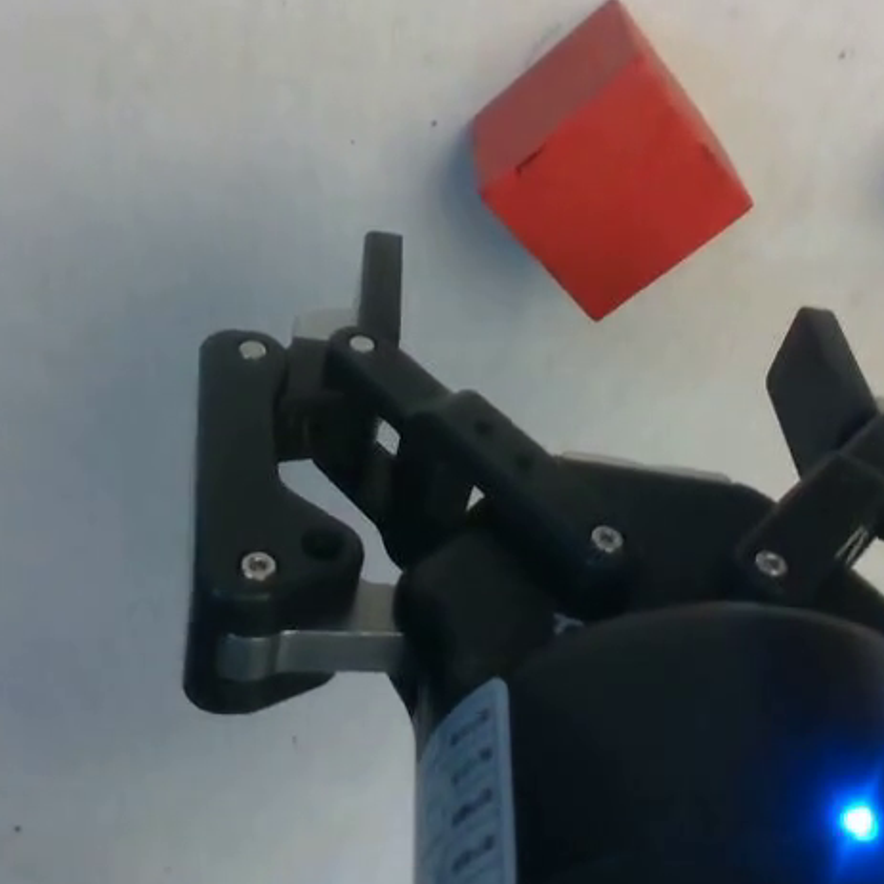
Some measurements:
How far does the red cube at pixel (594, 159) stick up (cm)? 5.1 cm
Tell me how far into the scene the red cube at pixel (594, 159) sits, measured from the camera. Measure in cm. 27.8 cm
